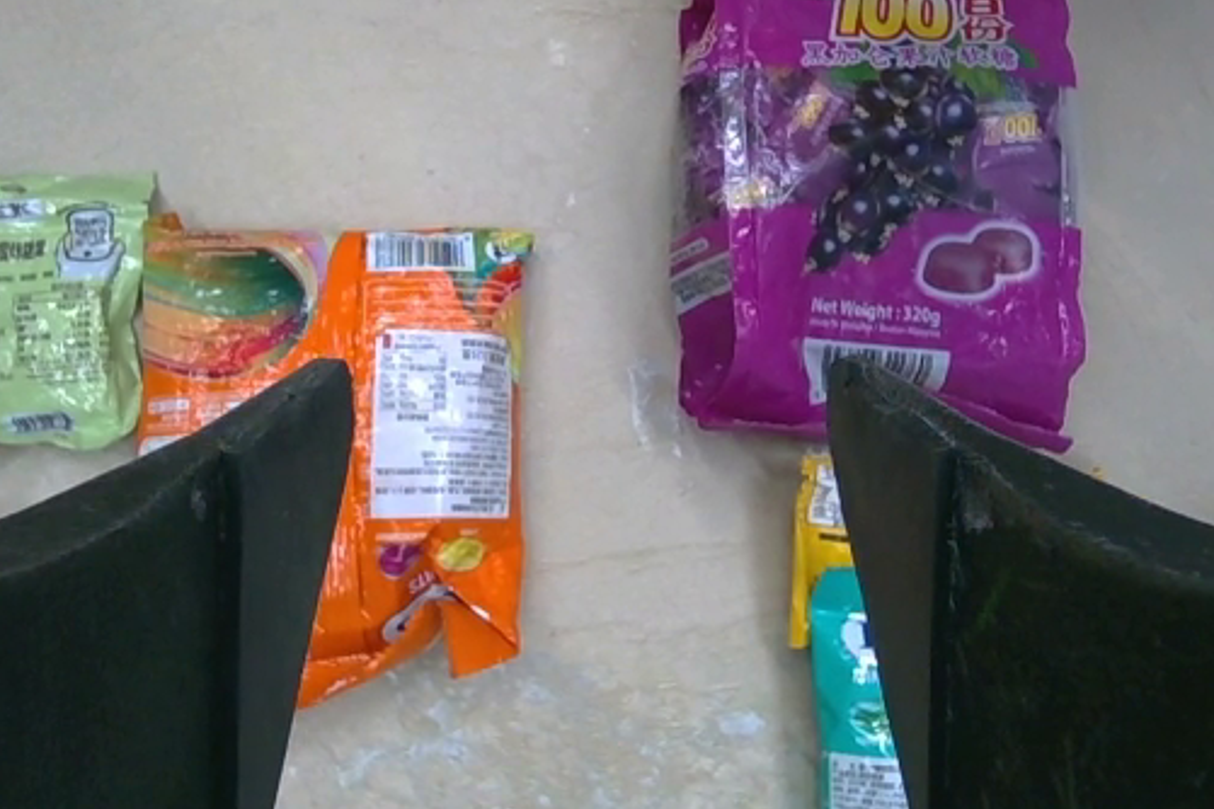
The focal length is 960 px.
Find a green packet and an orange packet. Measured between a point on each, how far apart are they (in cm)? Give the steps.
Green packet: at (6, 279), depth ≈ 31.6 cm
Orange packet: at (420, 308), depth ≈ 31.3 cm
Difference across the image ≈ 14.1 cm
Depth difference = 31.6 − 31.3 = 0.3 cm
Total distance = √(difference across the image² + depth difference²) = √(14.1² + 0.3²) = 14.1 cm
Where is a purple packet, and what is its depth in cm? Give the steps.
Pixel: (878, 202)
Edge pixels: (684, 197), (1074, 213)
Size in pixels = √((1074 − 684)² + (213 − 197)²) = 390 px
Actual size ≈ 13.0 cm
Distance = focal length × actual size / size in pixels = 960 × 13.0 / 390 = 32.0 cm
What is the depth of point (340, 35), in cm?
36.2
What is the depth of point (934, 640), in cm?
10.3
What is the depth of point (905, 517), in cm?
11.3
